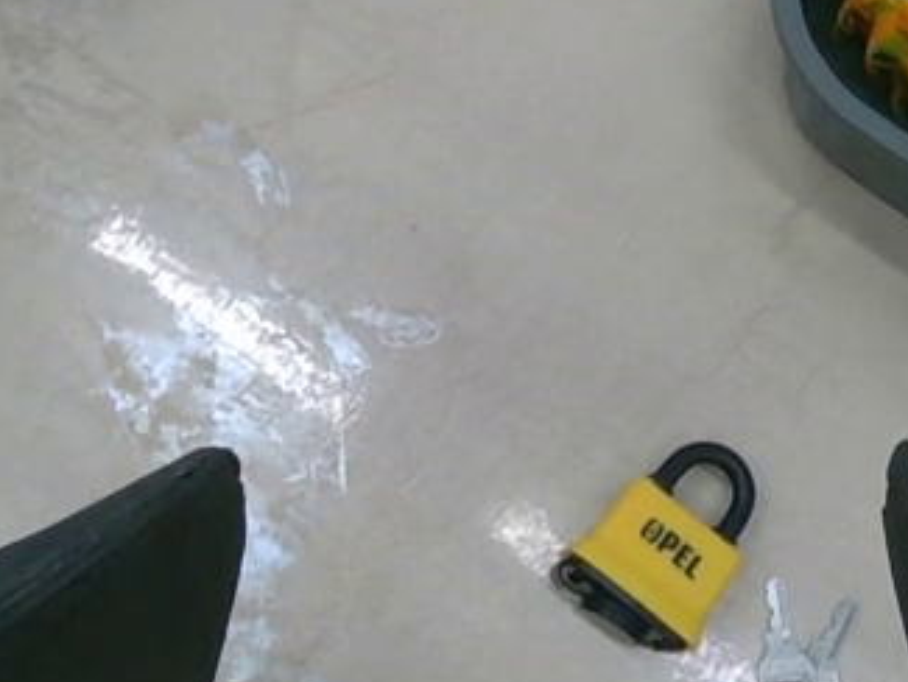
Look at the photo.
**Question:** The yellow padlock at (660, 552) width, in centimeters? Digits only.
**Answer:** 4.3

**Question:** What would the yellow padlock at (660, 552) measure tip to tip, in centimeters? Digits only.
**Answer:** 6.8

